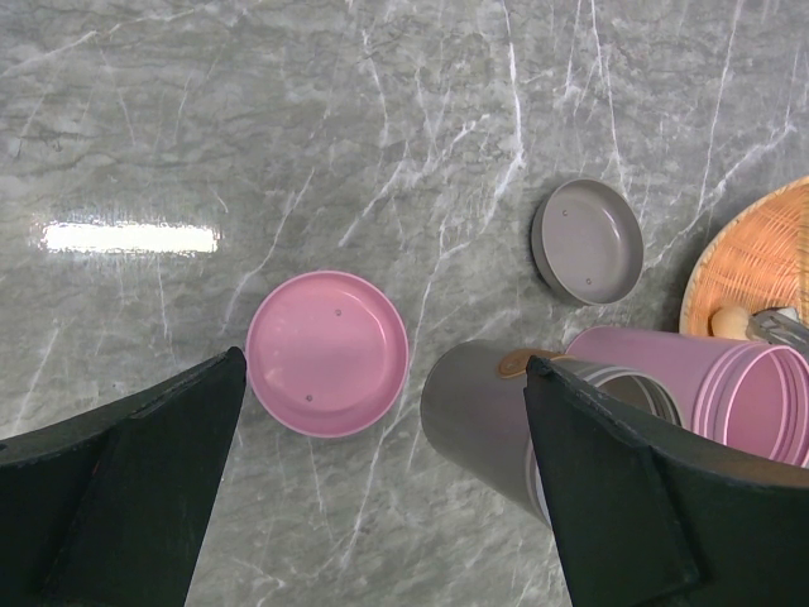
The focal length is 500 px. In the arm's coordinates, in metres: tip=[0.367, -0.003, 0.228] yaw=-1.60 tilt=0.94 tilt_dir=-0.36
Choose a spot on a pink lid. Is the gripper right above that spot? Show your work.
Pink lid: at (326, 338)
Where the gripper would land: (273, 329)
Gap right in the image ≈ 0.037 m
Gap up in the image ≈ -0.006 m
Image right, in the arm's axes = (cos(yaw), sin(yaw)) = (cos(-1.60), sin(-1.60)) = (-0.029, -1.000)
Image up, in the arm's axes = (-sin(yaw), cos(yaw)) = (1.000, -0.029)
Move = gap right × image right + gap up × image up = 0.037 × (-0.029, -1.000) + (-0.006) × (1.000, -0.029) = (-0.007, -0.037) m
Goal = tip + move = (0.367, -0.003) + (-0.007, -0.037) = (0.360, -0.040) m
Distance to move = √((-0.007)² + (-0.037)²) = 0.038 m
Lined up (within 0.02 m)? 0.038 ≥ 0.02, so no
